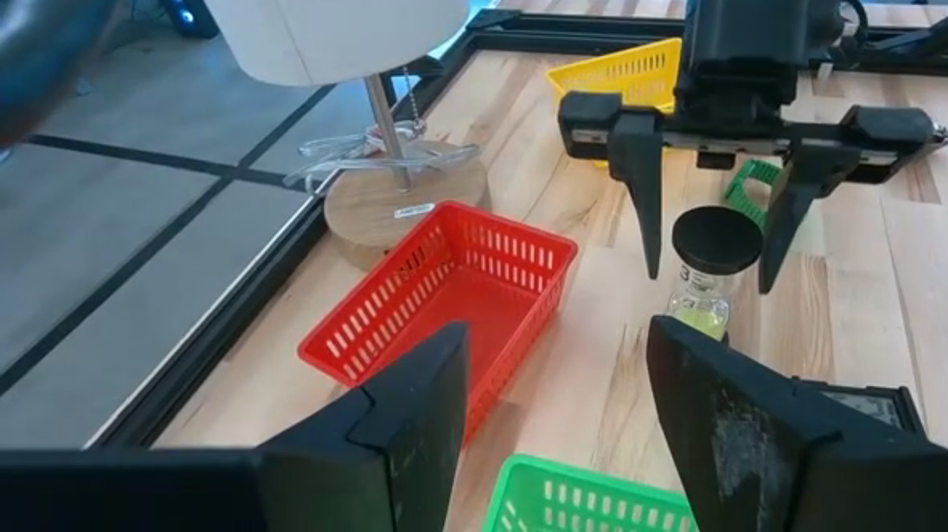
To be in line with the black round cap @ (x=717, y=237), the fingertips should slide 0.095 m to the right.
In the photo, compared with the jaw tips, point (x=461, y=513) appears lower.
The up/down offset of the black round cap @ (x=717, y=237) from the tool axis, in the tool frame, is 0.033 m down.
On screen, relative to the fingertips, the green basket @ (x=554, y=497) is lower.
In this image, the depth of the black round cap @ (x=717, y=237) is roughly 0.273 m.
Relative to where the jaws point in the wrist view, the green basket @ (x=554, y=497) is 0.139 m down.
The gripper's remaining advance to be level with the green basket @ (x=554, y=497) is 0.093 m.
